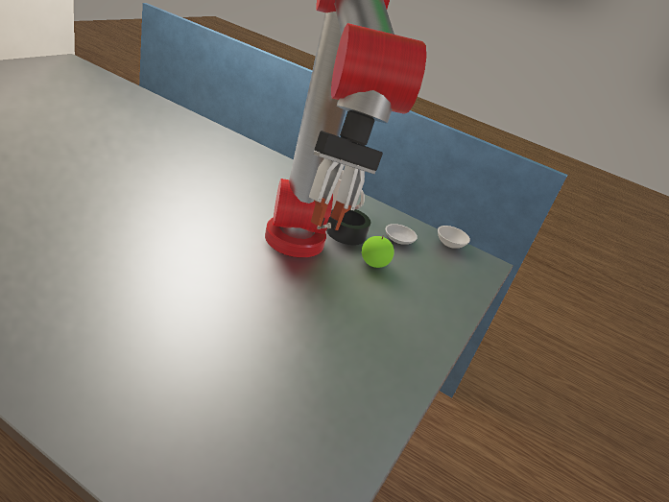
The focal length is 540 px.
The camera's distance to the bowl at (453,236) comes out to 58.3 in.
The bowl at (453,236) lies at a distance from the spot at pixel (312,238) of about 17.5 in.
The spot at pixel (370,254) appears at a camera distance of 48.6 in.
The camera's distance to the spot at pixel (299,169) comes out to 45.0 in.
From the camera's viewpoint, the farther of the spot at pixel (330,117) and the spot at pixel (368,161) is the spot at pixel (330,117).
